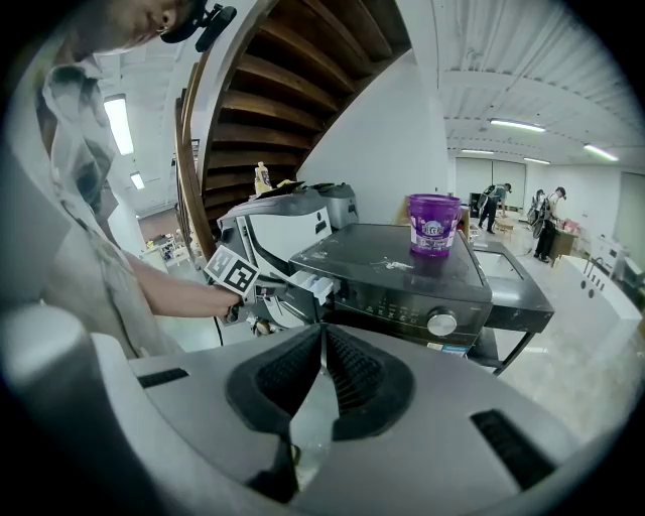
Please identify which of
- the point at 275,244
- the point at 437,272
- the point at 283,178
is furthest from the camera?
the point at 283,178

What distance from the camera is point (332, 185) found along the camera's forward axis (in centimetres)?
141.1

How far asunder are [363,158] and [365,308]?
1.68 m

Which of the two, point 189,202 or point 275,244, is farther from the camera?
point 189,202

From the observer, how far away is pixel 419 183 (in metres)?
1.35

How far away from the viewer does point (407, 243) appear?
0.54 meters

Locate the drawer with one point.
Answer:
[310, 285]

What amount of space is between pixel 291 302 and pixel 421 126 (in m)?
1.90

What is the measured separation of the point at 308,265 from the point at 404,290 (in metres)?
0.29

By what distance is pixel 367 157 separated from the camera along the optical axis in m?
1.49

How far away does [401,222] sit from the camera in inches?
40.53

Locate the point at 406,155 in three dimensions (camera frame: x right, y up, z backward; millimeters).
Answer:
(856, 1001, -1300)

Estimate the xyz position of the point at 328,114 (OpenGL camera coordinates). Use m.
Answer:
(0.049, 1.629, -1.425)

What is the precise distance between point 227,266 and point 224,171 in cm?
171.6

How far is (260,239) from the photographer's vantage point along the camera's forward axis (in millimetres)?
798

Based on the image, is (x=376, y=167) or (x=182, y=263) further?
(x=182, y=263)

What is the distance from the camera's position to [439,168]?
4.070ft

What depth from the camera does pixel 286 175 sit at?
2.05 metres
